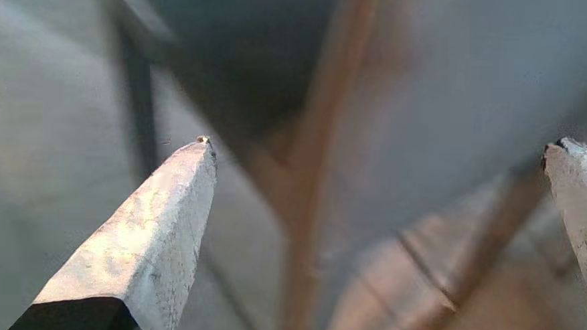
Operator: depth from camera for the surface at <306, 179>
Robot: around 23.2 cm
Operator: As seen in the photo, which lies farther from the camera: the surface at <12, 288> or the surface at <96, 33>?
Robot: the surface at <96, 33>
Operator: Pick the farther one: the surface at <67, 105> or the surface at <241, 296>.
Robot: the surface at <67, 105>
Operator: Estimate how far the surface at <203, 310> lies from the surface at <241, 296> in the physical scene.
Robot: around 7.2 cm
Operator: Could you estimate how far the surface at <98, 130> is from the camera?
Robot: around 109.0 cm
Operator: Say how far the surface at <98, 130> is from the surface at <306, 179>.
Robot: around 98.0 cm
